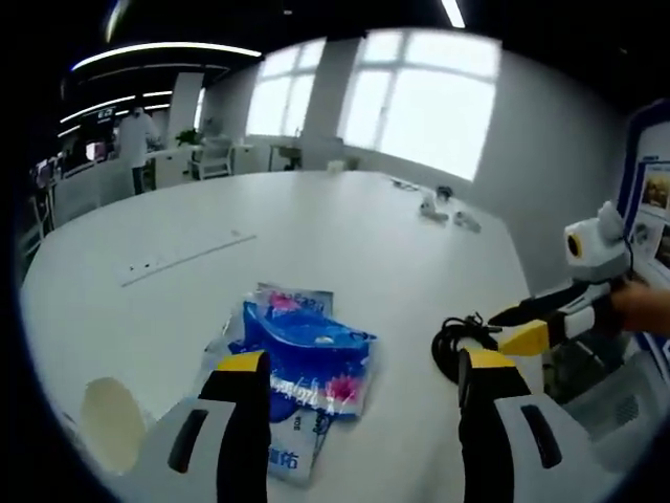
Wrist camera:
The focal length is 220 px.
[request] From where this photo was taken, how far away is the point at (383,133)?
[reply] ~218.6 centimetres
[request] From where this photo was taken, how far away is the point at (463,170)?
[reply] ~187.0 centimetres
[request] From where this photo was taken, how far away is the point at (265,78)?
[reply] ~272.5 centimetres
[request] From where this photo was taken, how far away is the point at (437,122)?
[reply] ~184.0 centimetres
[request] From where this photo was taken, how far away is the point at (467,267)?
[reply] ~48.9 centimetres
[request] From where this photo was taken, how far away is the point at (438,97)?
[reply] ~172.9 centimetres
